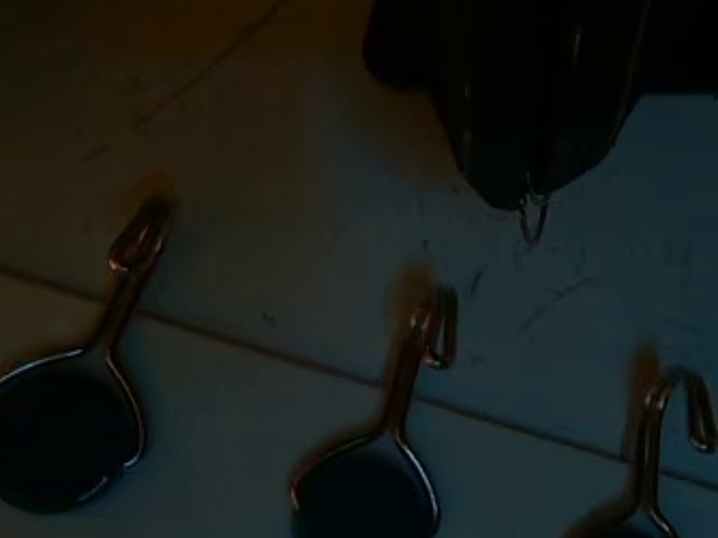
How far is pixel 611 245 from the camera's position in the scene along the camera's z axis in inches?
5.22

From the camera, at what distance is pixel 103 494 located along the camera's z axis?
0.113 meters

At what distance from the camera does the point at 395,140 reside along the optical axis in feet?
0.428

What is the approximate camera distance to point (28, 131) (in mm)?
121

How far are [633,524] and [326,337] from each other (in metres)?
0.053

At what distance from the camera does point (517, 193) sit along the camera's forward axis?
0.095m

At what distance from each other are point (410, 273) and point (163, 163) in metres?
0.038

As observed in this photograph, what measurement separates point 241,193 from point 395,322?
0.094 feet

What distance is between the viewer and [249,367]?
11.9cm

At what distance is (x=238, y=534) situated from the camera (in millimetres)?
115

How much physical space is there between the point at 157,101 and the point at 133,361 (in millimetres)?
37

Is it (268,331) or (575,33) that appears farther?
(268,331)

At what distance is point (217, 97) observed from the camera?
0.127 metres

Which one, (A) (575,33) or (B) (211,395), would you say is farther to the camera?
(B) (211,395)

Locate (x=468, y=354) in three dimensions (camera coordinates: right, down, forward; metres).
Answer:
(0.016, 0.013, 0.125)

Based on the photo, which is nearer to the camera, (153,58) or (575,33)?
(575,33)

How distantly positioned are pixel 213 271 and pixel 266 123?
2.4 centimetres

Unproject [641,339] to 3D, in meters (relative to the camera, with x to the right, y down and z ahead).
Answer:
(0.044, 0.011, 0.130)

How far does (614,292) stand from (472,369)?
27mm

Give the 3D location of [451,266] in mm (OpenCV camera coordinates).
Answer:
(14, 0, 127)

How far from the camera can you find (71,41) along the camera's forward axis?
0.409 ft
